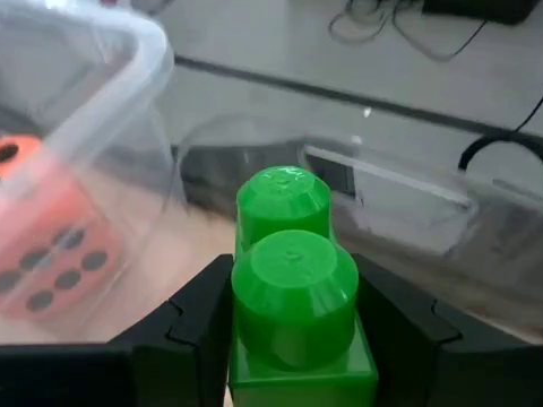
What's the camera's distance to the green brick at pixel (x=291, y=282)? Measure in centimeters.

Looks like 7.2 cm.

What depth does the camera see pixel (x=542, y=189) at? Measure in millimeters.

1172 mm or so.

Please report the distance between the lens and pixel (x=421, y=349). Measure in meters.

Approximately 0.062 m.

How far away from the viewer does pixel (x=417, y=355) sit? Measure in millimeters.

It's about 64 mm away.

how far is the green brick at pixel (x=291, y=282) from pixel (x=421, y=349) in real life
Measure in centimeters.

Around 2.5 cm.

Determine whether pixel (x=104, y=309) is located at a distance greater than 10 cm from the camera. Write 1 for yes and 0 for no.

1

